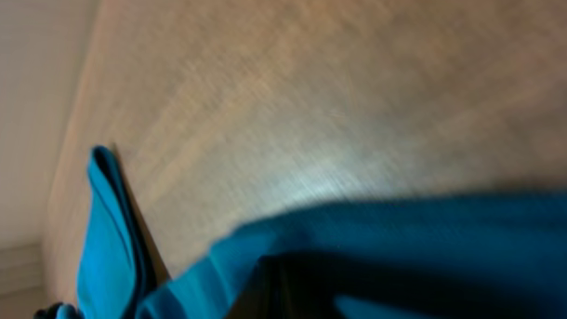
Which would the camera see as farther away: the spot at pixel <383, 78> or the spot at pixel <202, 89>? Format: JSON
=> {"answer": "spot at pixel <202, 89>"}
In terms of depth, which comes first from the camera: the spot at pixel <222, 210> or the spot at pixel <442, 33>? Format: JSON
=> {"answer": "spot at pixel <442, 33>"}
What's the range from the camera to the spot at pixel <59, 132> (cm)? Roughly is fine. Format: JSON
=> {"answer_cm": 38}
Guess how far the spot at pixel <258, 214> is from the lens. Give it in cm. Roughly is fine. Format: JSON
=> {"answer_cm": 11}
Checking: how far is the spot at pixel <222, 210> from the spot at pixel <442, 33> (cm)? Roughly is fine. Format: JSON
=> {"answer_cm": 10}
